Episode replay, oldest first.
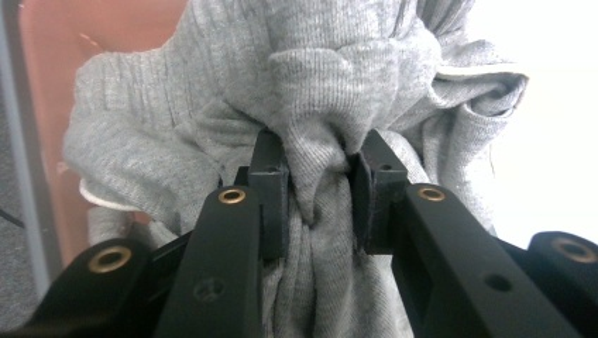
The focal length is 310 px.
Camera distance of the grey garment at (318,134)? Approximately 3.3 inches
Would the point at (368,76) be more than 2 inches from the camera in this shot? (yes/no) Yes
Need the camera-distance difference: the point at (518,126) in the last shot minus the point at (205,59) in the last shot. Approximately 6.4 inches
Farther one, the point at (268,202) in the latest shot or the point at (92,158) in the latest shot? The point at (92,158) in the latest shot
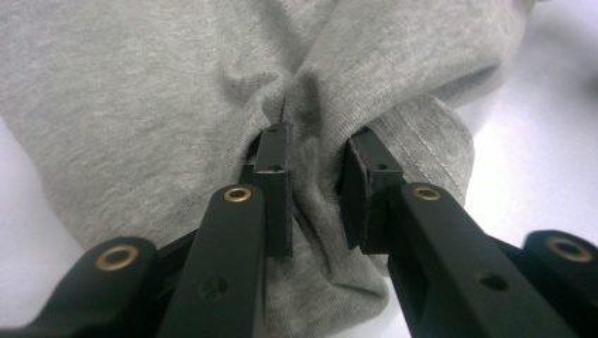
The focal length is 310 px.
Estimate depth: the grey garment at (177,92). Approximately 4.0 inches
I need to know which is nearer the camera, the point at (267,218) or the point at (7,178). The point at (267,218)
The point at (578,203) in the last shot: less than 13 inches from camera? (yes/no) Yes
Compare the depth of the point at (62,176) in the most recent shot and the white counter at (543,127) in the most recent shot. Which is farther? The white counter at (543,127) in the most recent shot
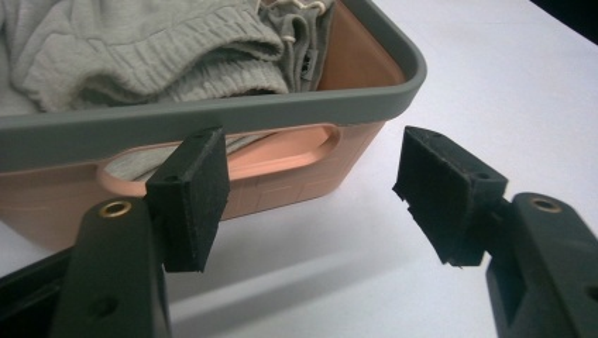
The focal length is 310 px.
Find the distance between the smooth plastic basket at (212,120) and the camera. Approximately 3.6 inches
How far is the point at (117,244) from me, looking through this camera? Approximately 2.4 inches
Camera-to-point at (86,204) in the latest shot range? Approximately 3.9 inches
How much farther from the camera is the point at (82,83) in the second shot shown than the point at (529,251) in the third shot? 1.2 inches
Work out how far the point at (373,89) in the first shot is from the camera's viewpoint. Approximately 3.2 inches
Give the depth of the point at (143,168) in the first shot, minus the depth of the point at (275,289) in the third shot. -2.0 inches
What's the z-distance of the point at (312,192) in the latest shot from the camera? Approximately 7.0 inches
